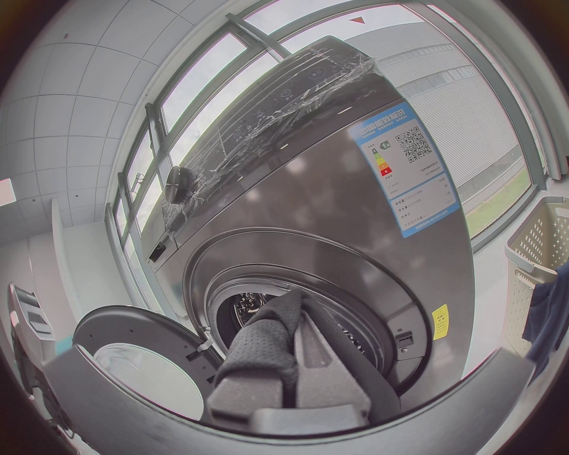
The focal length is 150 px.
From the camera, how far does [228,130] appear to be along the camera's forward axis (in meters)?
0.16

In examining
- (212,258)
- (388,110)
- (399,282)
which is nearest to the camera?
(388,110)

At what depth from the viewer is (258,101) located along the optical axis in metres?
0.14

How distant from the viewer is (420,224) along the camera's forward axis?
11.1 cm

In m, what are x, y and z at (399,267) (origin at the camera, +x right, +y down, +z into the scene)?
(0.111, 0.040, 0.125)

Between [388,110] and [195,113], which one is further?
[195,113]

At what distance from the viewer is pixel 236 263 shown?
21.2 cm

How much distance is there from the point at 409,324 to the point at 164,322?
44.6 cm

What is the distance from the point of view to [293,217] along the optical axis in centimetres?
15.7

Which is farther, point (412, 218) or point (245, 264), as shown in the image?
point (245, 264)

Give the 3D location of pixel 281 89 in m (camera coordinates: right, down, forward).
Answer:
(-0.003, -0.143, 0.127)

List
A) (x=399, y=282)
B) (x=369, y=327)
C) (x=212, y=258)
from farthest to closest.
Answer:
(x=212, y=258) → (x=369, y=327) → (x=399, y=282)

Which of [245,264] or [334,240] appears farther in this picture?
[245,264]

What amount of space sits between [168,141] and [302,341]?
204.0 cm

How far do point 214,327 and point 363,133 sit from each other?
399mm

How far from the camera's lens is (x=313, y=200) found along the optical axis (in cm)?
14.5

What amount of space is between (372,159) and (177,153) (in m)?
1.85

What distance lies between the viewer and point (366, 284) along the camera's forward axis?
0.15 metres

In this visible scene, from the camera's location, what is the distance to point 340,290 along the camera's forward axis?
0.528ft

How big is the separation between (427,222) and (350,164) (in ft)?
0.29

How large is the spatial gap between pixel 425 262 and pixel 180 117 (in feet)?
6.55

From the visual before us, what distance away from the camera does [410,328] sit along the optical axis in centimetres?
13.1

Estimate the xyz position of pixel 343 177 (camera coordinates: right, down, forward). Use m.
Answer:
(0.053, -0.045, 0.130)
